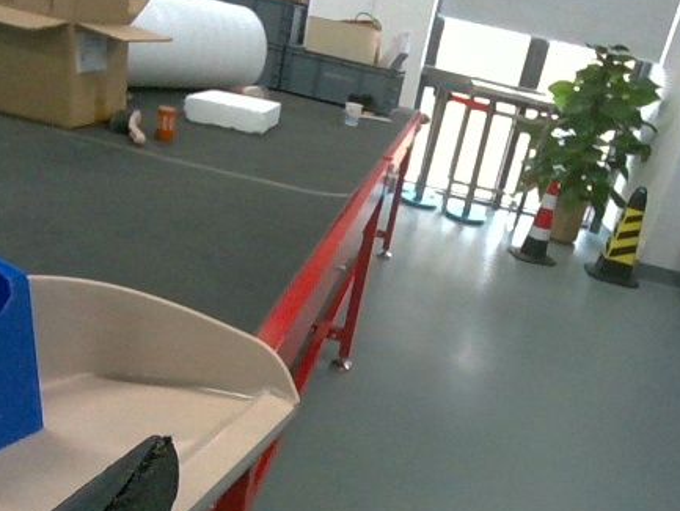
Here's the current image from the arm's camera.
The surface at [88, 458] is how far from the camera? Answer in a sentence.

The distance between the lens and the surface at [88, 458] is 11.8 inches.

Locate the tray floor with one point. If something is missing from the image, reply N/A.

[106, 393]

